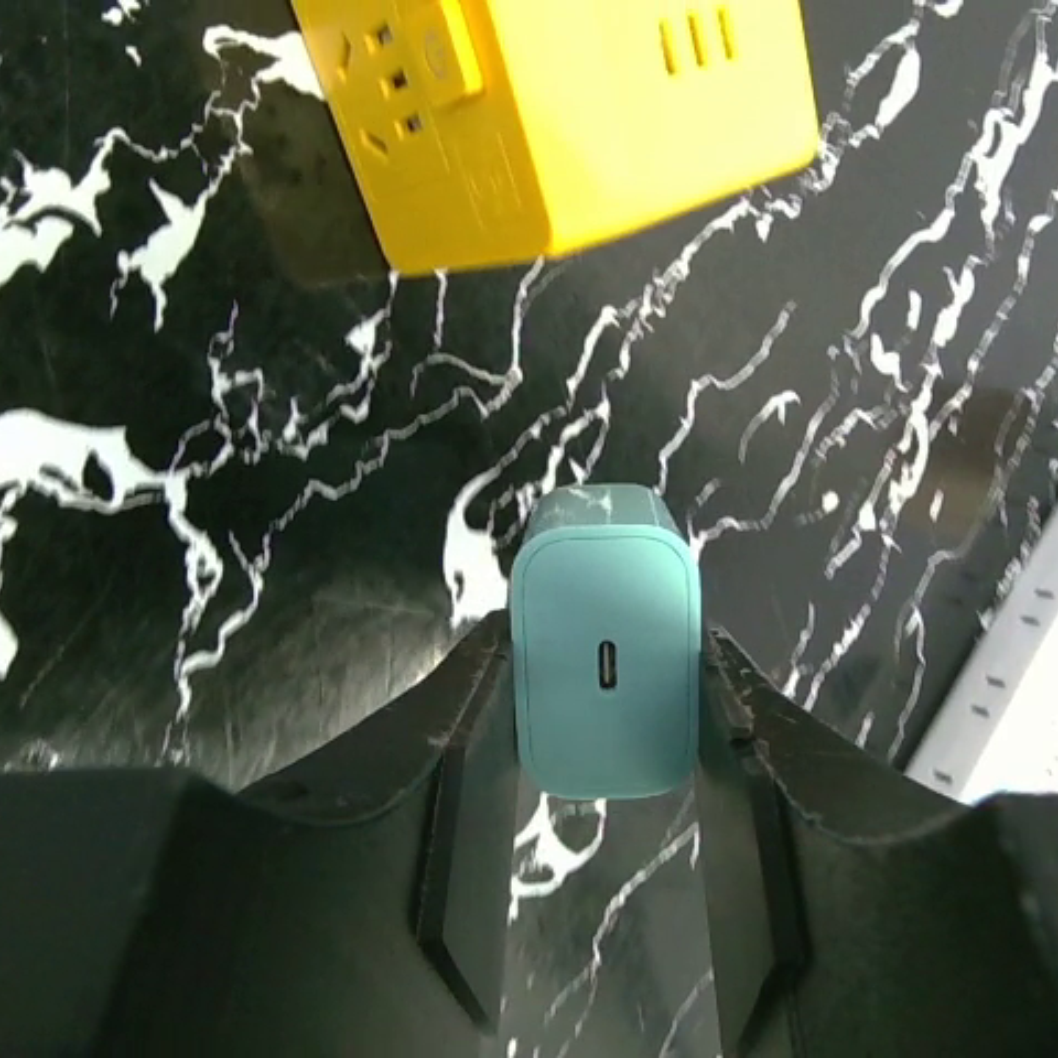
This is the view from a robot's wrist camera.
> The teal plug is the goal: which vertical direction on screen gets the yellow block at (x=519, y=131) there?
Down.
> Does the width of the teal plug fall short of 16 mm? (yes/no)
No.
